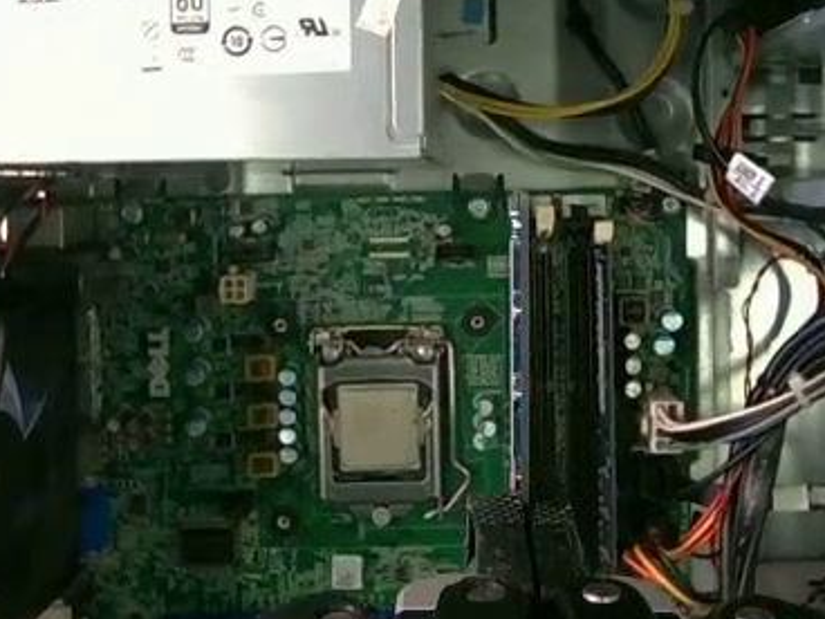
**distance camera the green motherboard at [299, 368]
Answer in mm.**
roughly 336 millimetres

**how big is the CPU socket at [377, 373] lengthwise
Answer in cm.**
roughly 6.6 centimetres

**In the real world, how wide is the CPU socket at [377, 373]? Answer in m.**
roughly 0.044 metres

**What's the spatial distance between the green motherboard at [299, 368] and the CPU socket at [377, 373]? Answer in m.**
roughly 0.031 metres

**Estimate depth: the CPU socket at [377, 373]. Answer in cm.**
roughly 33.2 centimetres

